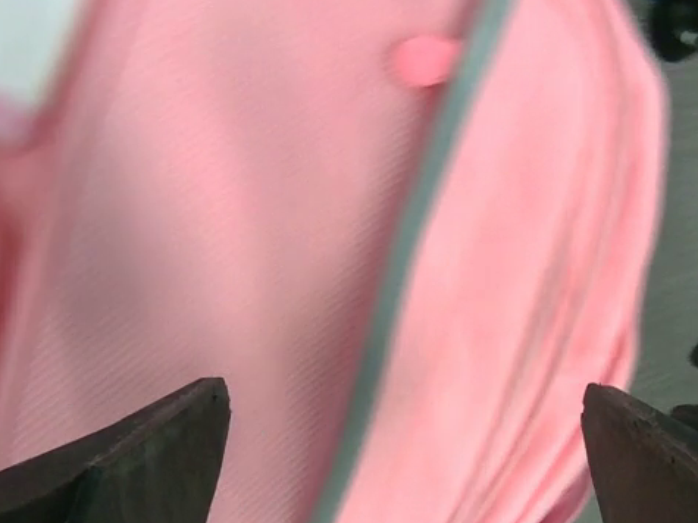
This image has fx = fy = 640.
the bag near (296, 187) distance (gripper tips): 0.069 m
